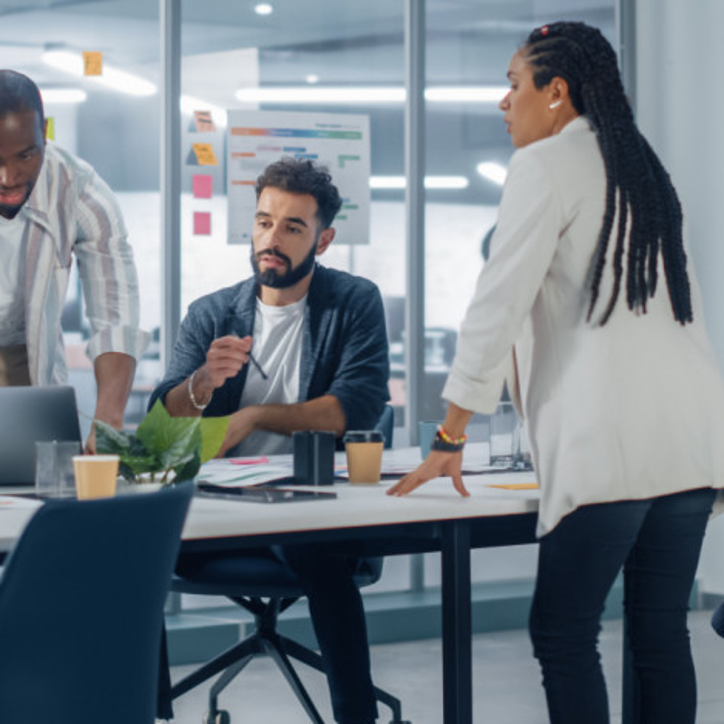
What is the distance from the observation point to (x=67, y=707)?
8.38 feet

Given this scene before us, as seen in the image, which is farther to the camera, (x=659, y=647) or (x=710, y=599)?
(x=710, y=599)

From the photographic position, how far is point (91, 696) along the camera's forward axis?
2.58 m

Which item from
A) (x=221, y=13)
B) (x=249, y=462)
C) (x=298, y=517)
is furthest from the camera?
(x=221, y=13)

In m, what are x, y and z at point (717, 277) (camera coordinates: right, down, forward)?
(1.27, -0.30, 6.53)

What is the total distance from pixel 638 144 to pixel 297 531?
0.90 m

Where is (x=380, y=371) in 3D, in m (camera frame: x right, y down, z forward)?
(0.04, 0.02, 4.22)

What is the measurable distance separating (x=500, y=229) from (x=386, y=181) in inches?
121

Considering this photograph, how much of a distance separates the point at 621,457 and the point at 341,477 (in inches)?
31.3

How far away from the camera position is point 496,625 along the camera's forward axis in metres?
6.20

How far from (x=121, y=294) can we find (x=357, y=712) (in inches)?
44.0

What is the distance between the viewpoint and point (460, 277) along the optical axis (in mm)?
6377

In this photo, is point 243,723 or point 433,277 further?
point 433,277

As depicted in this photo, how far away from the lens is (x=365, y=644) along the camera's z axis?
4166mm

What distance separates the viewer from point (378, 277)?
20.4ft

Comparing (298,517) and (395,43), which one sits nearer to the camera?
(298,517)

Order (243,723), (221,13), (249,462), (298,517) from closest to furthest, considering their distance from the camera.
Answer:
(298,517), (249,462), (243,723), (221,13)

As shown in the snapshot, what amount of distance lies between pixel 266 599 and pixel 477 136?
2301mm

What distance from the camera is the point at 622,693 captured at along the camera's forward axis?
4797 millimetres

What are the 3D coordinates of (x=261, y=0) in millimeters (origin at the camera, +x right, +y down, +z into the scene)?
(-325, -1170, 5897)

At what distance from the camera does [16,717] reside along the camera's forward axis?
2.52 meters

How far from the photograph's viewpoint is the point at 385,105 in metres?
6.19

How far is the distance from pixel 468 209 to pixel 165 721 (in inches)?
105
